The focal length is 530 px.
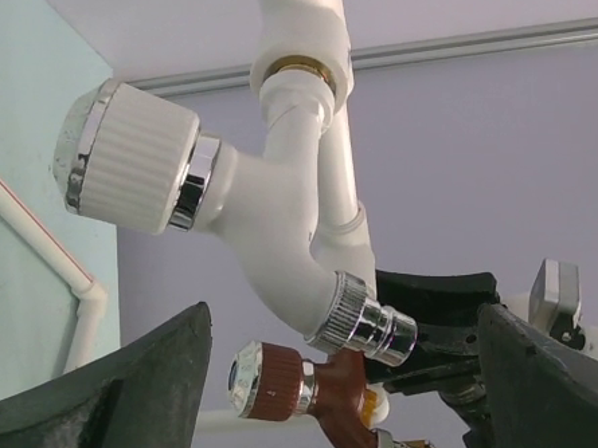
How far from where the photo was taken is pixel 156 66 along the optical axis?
3.072ft

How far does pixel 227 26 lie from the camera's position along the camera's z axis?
0.843 meters

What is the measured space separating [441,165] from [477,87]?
15.8cm

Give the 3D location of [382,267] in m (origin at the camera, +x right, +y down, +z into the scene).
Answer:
(0.138, 0.073, 0.857)

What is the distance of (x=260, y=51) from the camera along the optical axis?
0.678 ft

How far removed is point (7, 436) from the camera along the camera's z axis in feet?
0.210

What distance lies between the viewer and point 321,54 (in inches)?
7.86

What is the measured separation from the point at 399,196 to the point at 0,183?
57.0 centimetres

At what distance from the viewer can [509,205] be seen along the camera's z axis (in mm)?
849

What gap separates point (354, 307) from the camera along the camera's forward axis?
0.672ft

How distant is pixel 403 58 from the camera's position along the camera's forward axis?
92.5 cm

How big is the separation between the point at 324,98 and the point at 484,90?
0.799 meters

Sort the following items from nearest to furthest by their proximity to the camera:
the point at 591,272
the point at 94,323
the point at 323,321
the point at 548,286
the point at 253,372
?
the point at 323,321, the point at 253,372, the point at 548,286, the point at 94,323, the point at 591,272

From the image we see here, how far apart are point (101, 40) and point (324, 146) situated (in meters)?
0.712

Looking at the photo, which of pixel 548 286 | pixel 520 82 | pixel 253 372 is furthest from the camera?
pixel 520 82

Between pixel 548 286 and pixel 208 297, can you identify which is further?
pixel 208 297

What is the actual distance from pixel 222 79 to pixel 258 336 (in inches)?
17.90

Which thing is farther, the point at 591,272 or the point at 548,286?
the point at 591,272

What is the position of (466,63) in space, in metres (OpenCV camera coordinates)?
(0.299, -0.285, 0.923)

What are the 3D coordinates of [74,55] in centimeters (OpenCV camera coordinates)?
(-32.6, -24.5, 81.4)

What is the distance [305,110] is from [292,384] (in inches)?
5.23

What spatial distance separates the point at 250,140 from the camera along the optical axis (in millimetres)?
949

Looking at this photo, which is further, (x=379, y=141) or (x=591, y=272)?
(x=379, y=141)
